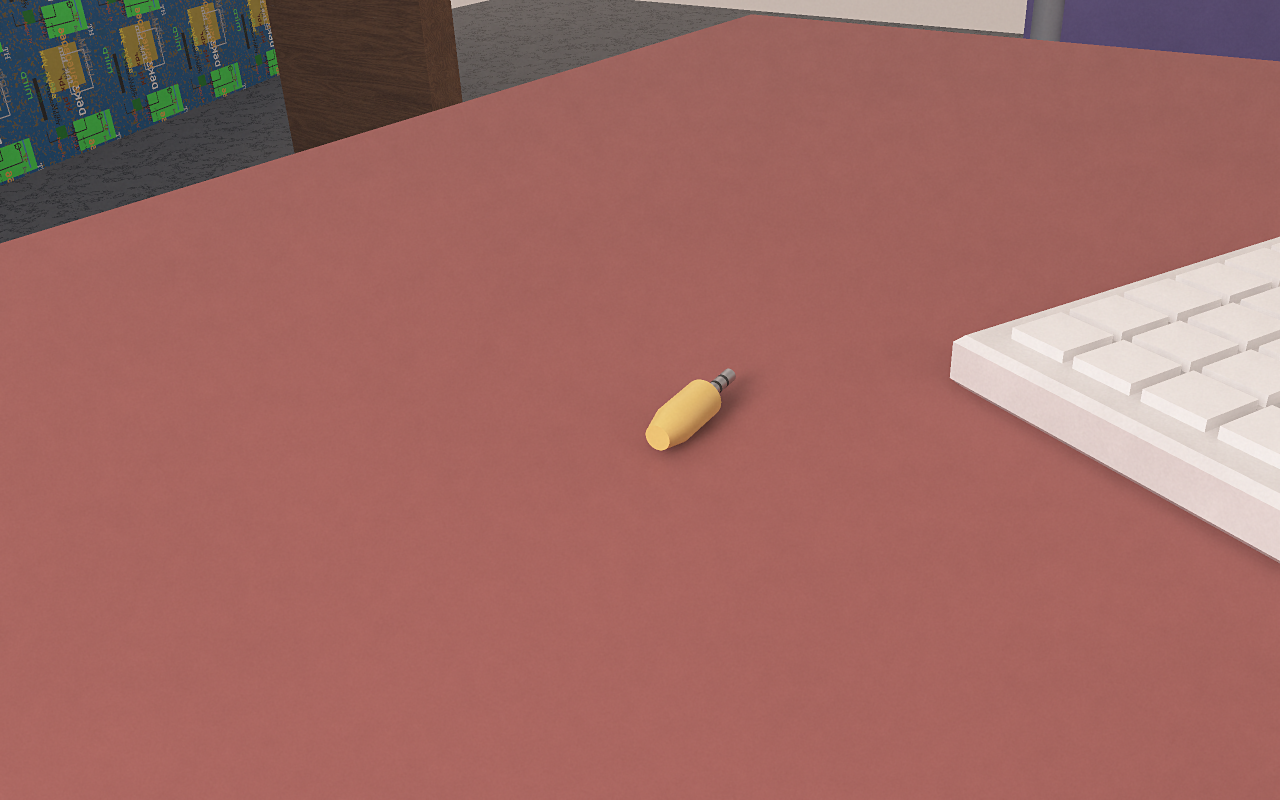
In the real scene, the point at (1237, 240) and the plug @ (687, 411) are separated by 21.1 cm, point to point.
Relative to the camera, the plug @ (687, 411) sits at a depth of 26.4 cm.
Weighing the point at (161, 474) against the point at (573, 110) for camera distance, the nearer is the point at (161, 474).
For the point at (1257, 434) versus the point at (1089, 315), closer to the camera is the point at (1257, 434).
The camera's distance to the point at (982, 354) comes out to 27.5 cm.
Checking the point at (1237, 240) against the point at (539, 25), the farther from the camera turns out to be the point at (539, 25).
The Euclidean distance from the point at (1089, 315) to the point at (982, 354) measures 3.0 cm.
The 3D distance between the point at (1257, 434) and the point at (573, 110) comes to 38.2 cm.
